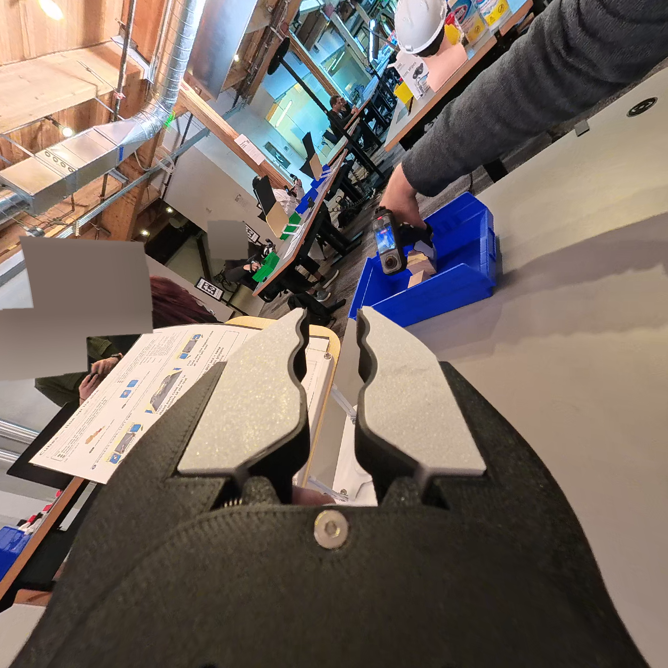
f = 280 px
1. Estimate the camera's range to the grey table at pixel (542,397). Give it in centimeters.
34.9 centimeters
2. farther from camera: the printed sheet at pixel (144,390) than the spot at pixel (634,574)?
yes
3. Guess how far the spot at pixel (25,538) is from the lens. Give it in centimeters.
109.4 centimeters
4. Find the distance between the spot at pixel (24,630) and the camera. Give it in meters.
2.346 meters
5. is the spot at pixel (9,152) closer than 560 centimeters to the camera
yes
